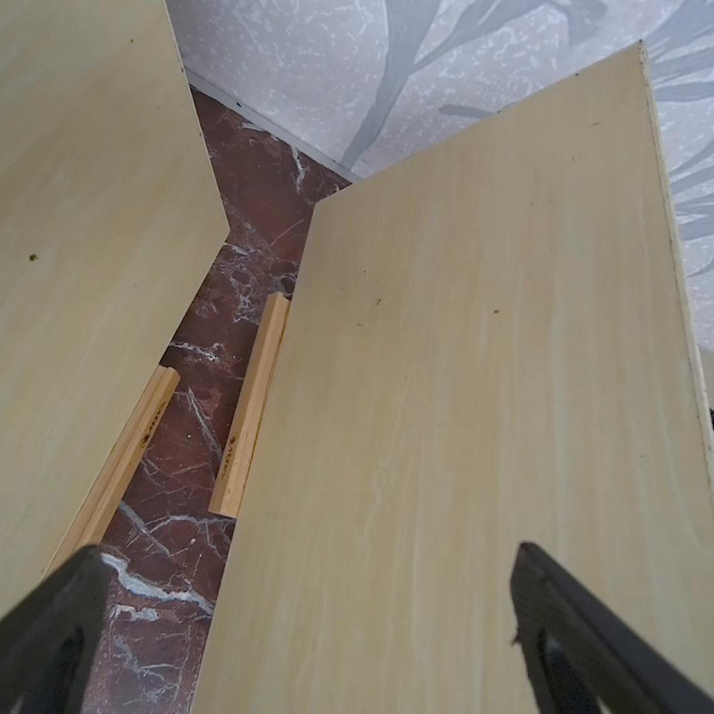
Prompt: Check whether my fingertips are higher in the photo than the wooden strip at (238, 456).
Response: no

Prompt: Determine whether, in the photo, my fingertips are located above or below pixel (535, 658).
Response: above

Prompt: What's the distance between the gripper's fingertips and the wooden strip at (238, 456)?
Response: approximately 29.0 cm

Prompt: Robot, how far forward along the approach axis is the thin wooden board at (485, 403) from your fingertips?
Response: approximately 13.5 cm

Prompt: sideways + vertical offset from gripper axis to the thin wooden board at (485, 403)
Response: right by 9.7 cm, then down by 6.3 cm

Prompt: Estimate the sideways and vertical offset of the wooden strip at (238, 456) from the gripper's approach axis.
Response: left by 5.8 cm, then down by 18.0 cm

